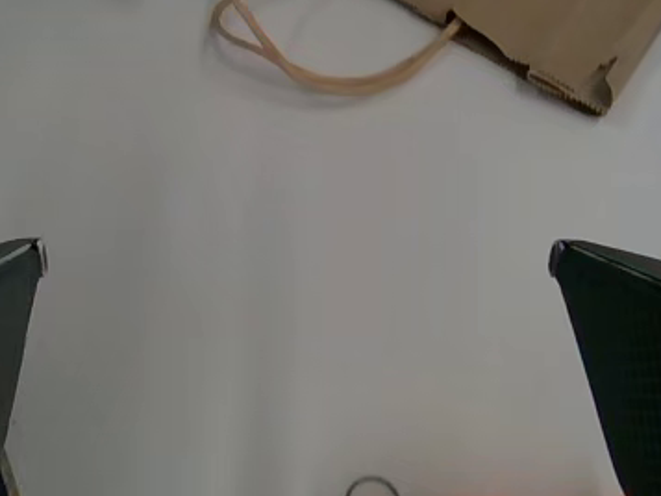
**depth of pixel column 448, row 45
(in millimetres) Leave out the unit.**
348

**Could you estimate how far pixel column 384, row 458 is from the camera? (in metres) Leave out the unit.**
0.248

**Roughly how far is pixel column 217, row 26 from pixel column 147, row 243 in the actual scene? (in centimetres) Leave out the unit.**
11.9

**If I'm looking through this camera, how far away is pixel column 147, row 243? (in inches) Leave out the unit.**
11.2

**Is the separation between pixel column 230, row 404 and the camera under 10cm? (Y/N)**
N

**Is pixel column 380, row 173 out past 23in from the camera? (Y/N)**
N

